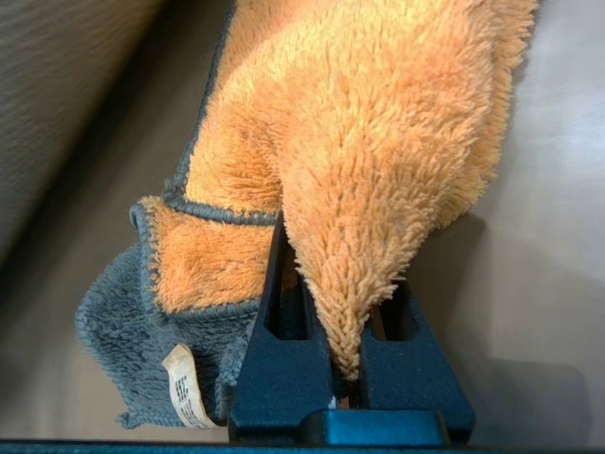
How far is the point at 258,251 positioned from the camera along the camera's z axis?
122mm

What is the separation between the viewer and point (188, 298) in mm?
115

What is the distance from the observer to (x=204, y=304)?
11.5cm

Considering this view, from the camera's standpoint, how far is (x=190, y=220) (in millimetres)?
127

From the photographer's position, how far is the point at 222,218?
0.125 m

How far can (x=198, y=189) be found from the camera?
0.127m

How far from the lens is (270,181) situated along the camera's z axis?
0.391ft

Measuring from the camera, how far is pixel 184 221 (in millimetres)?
127

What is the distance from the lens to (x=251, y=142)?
0.115 m
